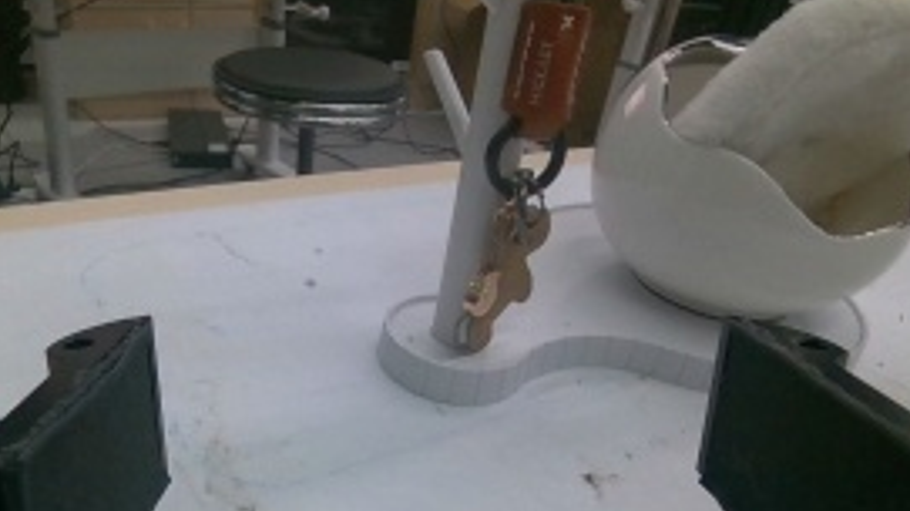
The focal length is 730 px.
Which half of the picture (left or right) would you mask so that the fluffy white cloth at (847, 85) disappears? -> Right.
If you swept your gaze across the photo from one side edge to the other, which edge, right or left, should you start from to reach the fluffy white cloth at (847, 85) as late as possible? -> Left.
